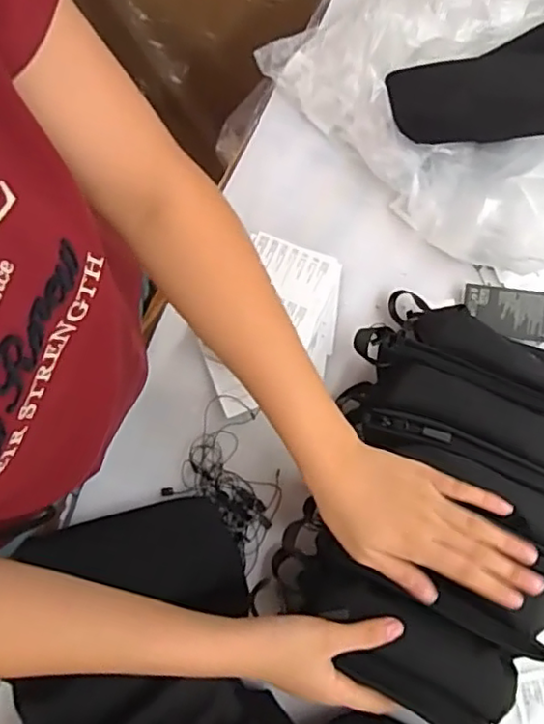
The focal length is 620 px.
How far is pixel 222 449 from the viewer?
0.59 metres

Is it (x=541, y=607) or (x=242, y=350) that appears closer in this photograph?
(x=242, y=350)

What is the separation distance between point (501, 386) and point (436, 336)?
7.3 cm

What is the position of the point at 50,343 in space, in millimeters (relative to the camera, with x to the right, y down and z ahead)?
(-118, -10, 342)

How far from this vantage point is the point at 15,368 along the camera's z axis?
1.019ft

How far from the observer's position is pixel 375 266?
2.083 ft

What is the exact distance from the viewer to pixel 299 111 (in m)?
0.69

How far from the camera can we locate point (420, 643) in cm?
46.0

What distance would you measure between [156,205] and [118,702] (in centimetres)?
36.2

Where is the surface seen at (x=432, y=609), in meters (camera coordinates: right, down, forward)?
(0.124, 0.190, 0.468)

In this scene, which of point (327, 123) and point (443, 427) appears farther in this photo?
point (327, 123)

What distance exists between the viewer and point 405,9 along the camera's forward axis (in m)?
0.62

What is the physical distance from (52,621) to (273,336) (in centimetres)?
23.1

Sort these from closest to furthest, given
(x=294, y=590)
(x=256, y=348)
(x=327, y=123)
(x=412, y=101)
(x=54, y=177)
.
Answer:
(x=54, y=177) < (x=256, y=348) < (x=294, y=590) < (x=412, y=101) < (x=327, y=123)

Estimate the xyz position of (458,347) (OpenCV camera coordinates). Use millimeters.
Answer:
(166, -13, 538)

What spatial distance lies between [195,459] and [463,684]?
0.29 meters

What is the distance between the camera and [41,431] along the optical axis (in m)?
0.37

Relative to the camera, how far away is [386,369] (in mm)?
548

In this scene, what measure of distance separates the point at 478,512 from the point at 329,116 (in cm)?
45.2

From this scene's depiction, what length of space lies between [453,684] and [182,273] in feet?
1.17

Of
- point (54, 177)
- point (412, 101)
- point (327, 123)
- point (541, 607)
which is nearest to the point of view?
point (54, 177)

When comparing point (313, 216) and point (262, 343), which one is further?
point (313, 216)

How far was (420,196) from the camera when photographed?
24.51 inches
